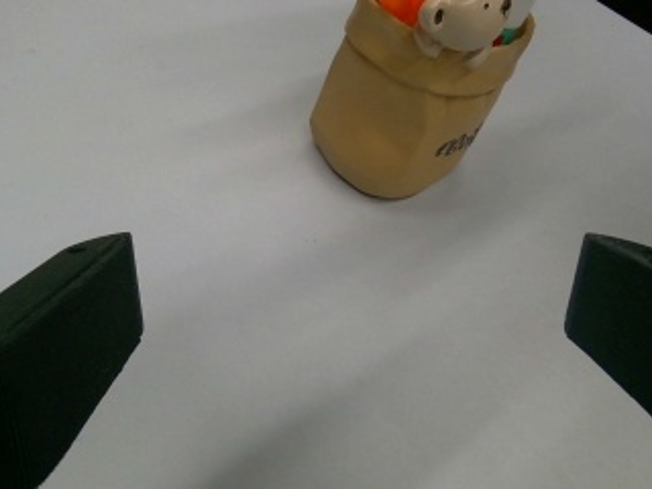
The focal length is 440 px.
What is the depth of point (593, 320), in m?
0.086
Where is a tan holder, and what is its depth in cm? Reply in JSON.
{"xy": [404, 106], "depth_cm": 17.4}
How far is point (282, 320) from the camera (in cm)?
16.7
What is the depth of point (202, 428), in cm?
14.1
